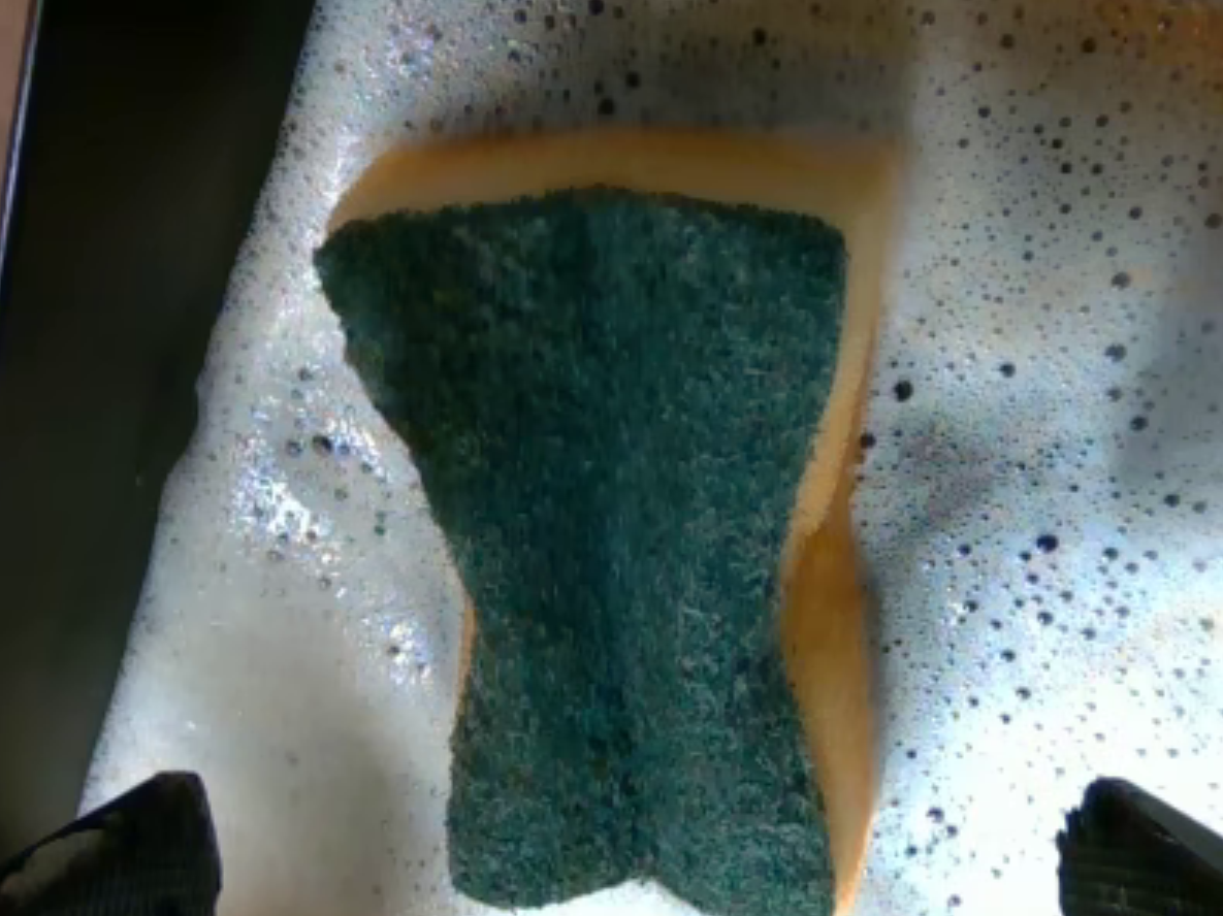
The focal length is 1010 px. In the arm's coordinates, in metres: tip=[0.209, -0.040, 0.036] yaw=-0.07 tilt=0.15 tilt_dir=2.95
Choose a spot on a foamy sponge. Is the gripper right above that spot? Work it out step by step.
Foamy sponge: at (617, 540)
Where the gripper would land: (651, 715)
Offset right in the image ~ -0.004 m
Offset up in the image ~ 0.020 m
Image right, in the arm's axes = (cos(yaw), sin(yaw)) = (cos(-0.07), sin(-0.07)) = (0.998, -0.070)
Image up, in the arm's axes = (-sin(yaw), cos(yaw)) = (0.070, 0.998)
Move = offset right * image right + offset up * image up = -0.004 * (0.998, -0.070) + 0.020 * (0.070, 0.998) = (-0.003, 0.020) m
Goal = tip + move = (0.209, -0.040) + (-0.003, 0.020) = (0.206, -0.020) m
Length of the move = sqrt((-0.003)**2 + 0.020**2) = 0.02022 m
Lined up (within 0.02 m)? 0.02022 >= 0.02, so no
